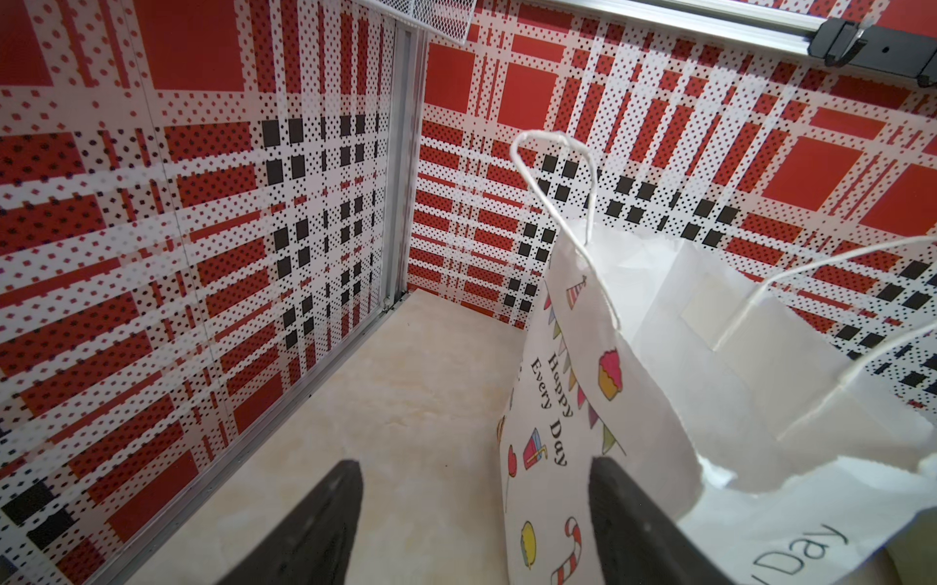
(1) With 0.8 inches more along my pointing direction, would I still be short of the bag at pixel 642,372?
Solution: yes
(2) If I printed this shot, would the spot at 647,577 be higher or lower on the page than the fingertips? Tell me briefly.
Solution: The spot at 647,577 is lower in the shot.
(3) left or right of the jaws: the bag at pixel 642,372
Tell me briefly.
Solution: In this image, the bag at pixel 642,372 sits on the gripper's right.
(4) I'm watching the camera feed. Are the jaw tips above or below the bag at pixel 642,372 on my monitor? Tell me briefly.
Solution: In the image, the jaw tips are below the bag at pixel 642,372.
